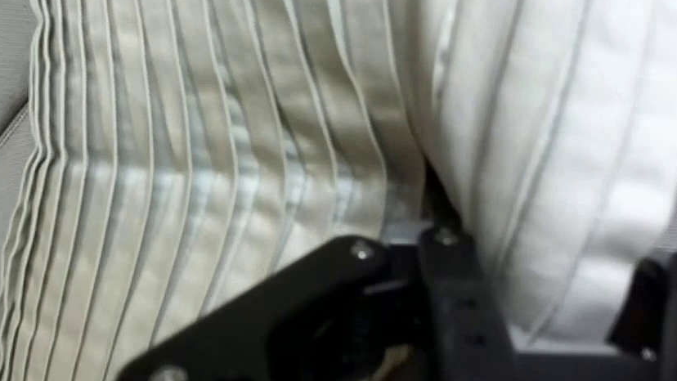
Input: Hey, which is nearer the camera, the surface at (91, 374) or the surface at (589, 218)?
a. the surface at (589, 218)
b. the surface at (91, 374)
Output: a
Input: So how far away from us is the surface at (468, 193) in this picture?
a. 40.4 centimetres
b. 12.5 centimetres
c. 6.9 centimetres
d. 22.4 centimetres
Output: b
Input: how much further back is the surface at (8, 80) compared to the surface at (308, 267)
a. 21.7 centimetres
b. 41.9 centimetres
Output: a
